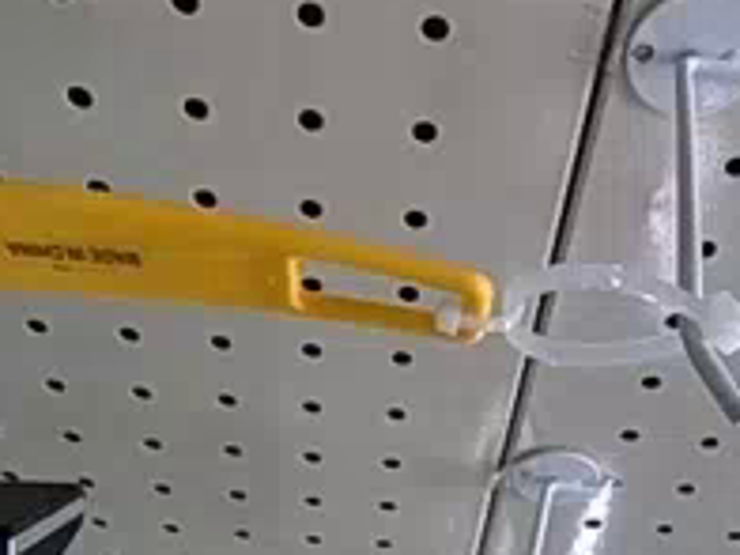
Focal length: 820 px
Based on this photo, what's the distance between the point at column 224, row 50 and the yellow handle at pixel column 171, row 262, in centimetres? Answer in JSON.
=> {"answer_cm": 8.6}
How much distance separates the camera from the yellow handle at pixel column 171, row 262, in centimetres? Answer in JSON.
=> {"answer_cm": 12.9}
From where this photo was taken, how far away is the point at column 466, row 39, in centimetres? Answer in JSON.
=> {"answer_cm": 18.8}
